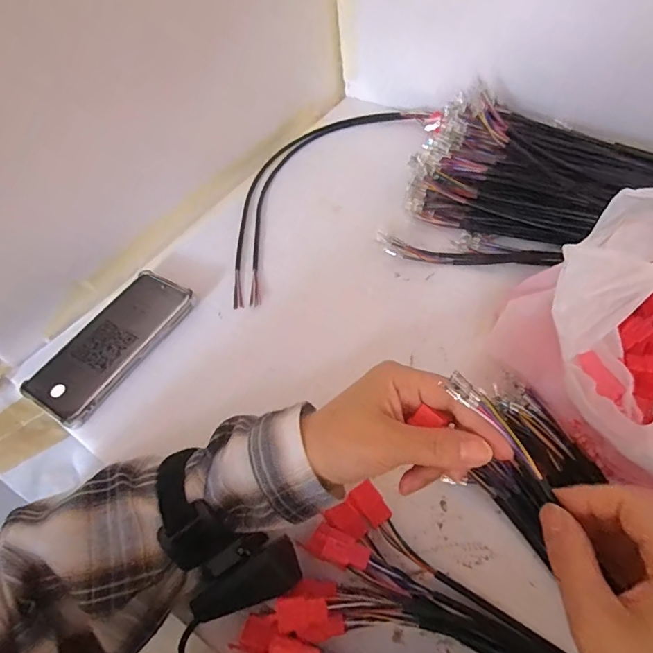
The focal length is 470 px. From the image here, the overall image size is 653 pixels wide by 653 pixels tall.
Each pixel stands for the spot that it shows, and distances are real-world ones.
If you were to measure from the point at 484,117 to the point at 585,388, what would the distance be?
335mm

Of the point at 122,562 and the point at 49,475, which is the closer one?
the point at 122,562

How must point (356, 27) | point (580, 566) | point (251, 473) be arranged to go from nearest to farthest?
point (580, 566) < point (251, 473) < point (356, 27)

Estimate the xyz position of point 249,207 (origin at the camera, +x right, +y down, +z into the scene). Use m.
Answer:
(-0.092, -0.141, 0.556)

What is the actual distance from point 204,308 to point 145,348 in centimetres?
6.8

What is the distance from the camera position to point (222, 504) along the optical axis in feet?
0.915

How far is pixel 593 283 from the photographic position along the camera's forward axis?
295 mm

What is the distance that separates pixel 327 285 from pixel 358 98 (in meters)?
0.356

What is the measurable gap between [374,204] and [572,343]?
297 millimetres

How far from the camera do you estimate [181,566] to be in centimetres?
28.9

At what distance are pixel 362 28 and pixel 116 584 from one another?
657 mm

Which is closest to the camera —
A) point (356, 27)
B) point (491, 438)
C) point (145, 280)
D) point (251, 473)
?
point (491, 438)

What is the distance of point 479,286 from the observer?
45.9cm

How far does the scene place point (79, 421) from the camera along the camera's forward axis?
1.333 feet

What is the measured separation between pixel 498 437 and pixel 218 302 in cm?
31.4

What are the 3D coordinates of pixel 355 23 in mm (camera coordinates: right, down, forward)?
(38, -391, 606)

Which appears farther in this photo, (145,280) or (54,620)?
(145,280)

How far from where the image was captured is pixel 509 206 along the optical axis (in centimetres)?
48.0

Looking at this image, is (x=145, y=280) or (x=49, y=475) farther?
(x=145, y=280)

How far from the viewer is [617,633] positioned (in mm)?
190

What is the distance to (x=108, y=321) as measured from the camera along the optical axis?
0.461 m

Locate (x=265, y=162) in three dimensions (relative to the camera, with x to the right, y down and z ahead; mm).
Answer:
(-78, -208, 595)

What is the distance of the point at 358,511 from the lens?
0.328m
